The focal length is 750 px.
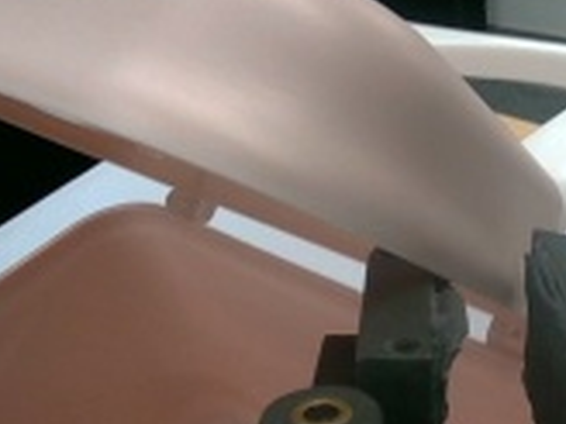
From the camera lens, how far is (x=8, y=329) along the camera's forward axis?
0.974 ft

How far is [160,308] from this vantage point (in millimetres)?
338

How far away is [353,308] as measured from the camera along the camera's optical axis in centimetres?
24.2

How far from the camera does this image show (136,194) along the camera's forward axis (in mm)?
562

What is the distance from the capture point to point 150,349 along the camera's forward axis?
346mm

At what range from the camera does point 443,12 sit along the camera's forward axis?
177.2cm

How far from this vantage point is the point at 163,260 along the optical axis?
0.322 meters

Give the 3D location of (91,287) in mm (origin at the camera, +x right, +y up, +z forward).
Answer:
(-74, -31, 316)

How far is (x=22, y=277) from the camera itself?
11.62 inches

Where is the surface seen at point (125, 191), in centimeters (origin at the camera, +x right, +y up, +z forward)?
(-10.8, 1.4, 56.8)

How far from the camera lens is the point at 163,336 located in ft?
1.135

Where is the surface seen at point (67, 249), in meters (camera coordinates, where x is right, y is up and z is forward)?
(-0.080, -0.015, 0.305)
